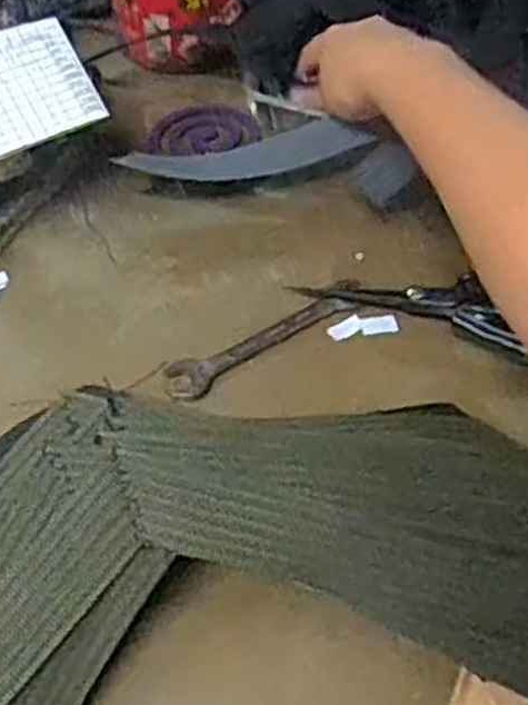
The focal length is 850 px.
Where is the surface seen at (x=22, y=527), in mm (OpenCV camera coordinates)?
(-91, 66, 320)

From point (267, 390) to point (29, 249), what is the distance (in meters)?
0.177

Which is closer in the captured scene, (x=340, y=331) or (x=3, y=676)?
(x=3, y=676)

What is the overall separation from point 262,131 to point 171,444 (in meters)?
0.321

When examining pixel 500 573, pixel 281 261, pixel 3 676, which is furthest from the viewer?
pixel 281 261

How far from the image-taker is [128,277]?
48.7 centimetres

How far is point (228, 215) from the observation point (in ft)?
1.750

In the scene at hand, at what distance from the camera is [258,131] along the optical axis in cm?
58.6

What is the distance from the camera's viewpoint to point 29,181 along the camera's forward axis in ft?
1.707

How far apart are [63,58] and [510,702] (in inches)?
15.14

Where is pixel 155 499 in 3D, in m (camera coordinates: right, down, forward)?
(-0.041, 0.055, 0.320)

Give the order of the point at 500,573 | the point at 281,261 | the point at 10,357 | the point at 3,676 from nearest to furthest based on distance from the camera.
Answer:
the point at 3,676 < the point at 500,573 < the point at 10,357 < the point at 281,261

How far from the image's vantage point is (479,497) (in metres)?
0.351

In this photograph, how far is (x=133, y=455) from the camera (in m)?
0.322

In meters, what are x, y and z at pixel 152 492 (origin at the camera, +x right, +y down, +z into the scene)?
(-0.042, 0.052, 0.320)

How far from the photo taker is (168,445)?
1.081 feet

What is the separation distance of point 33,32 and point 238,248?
0.163 meters

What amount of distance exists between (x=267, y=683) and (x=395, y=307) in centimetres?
21.3

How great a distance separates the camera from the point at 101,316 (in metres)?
0.465

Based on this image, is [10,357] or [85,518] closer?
[85,518]

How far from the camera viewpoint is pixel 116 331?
0.456 metres

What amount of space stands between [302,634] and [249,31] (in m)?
0.425

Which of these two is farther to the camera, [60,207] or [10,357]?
[60,207]
